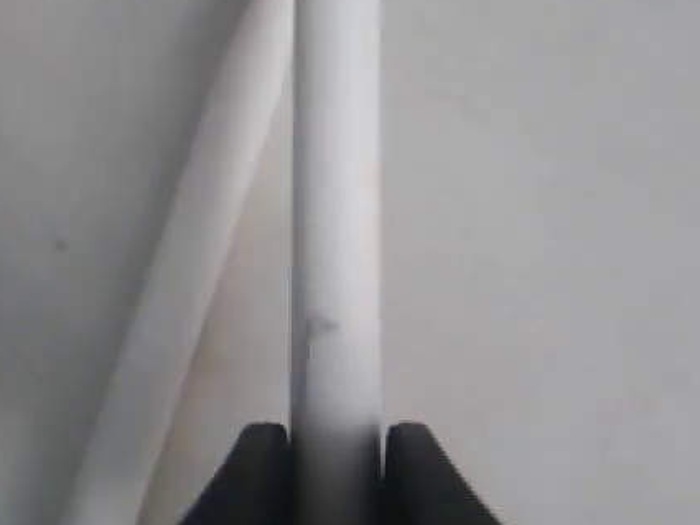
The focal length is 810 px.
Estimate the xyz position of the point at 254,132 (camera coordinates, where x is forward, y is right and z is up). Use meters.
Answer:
(0.174, -0.021, 0.028)

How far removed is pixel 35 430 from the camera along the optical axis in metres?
0.170

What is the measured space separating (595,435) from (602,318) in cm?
2.2

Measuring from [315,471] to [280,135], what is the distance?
0.091 metres

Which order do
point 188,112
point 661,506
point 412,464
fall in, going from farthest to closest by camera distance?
1. point 188,112
2. point 661,506
3. point 412,464

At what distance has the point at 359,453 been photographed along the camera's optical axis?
10.1cm

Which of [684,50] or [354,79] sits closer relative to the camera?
[354,79]

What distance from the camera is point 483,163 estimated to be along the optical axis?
166 mm

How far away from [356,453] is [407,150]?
8.3 cm

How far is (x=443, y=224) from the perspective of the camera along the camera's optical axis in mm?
166

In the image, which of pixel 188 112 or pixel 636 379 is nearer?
pixel 636 379

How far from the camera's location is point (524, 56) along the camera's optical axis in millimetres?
168

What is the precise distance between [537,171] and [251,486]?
0.096m

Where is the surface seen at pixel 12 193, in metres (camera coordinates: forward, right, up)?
(0.180, -0.075, 0.015)

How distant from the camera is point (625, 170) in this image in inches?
6.40

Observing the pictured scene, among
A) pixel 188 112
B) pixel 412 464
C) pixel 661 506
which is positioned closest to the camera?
pixel 412 464

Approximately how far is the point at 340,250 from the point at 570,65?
0.086 meters

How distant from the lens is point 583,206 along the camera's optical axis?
0.534ft

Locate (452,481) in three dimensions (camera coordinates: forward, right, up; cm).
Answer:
(9.8, 1.2, -2.6)

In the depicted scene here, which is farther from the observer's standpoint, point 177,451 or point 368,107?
point 177,451

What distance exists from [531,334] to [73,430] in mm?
96

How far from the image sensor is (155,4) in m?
0.181

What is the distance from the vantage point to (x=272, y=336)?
0.167 m
